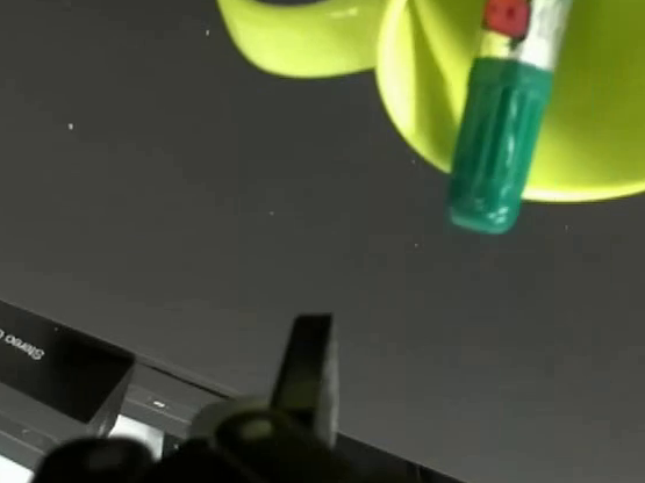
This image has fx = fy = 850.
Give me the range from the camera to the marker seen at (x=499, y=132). 157 mm
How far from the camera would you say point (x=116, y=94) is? 301 mm
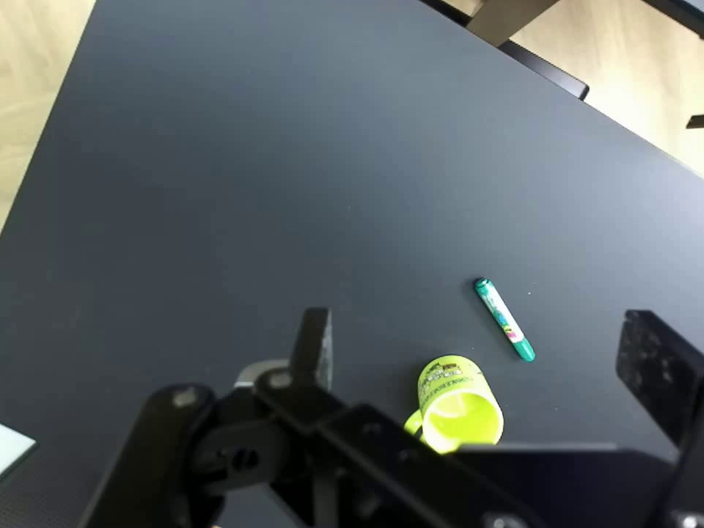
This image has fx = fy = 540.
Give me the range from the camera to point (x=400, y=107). 595 mm
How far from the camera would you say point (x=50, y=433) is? 706 mm
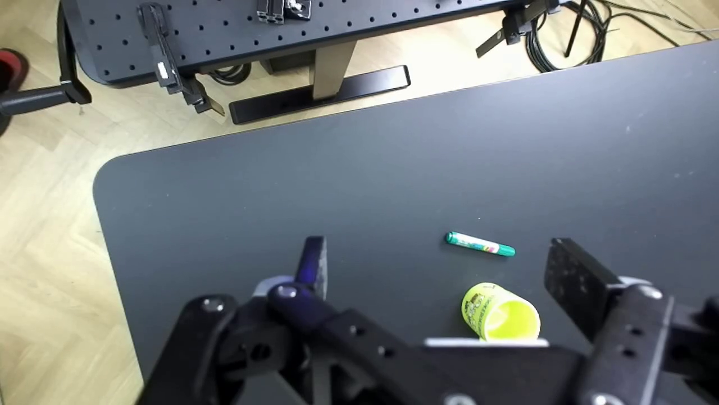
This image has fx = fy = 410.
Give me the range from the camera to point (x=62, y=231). 1308 mm
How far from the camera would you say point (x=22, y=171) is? 1282 mm
